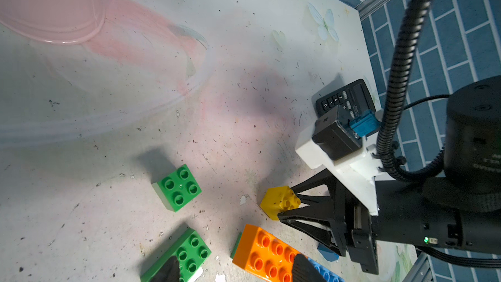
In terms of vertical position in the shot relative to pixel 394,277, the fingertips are further up.
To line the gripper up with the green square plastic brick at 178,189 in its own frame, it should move 5 cm to the left and 2 cm down.
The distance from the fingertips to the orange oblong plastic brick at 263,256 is 6 cm.
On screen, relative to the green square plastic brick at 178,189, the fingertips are lower.
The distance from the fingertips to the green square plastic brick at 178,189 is 10 cm.
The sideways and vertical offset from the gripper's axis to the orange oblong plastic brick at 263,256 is 2 cm to the right and 5 cm down.
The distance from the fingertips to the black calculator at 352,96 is 43 cm.
